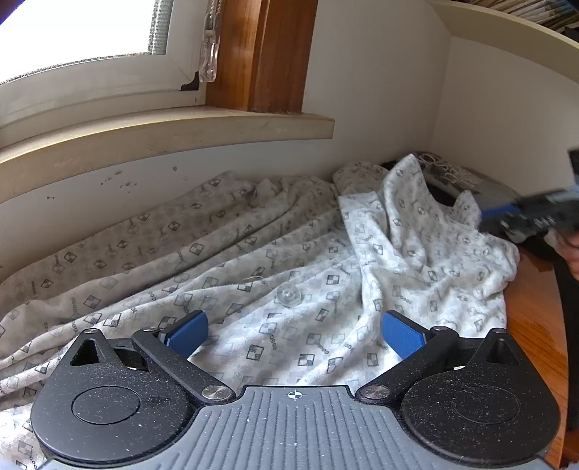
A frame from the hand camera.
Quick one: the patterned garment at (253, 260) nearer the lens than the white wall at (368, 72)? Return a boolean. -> true
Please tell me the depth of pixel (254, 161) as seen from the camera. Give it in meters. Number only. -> 0.302
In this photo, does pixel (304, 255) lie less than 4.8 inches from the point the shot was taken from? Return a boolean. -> false
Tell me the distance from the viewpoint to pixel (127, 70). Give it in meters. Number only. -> 0.216
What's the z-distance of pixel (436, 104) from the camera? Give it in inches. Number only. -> 24.3
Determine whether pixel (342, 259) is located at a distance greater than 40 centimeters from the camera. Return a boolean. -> false
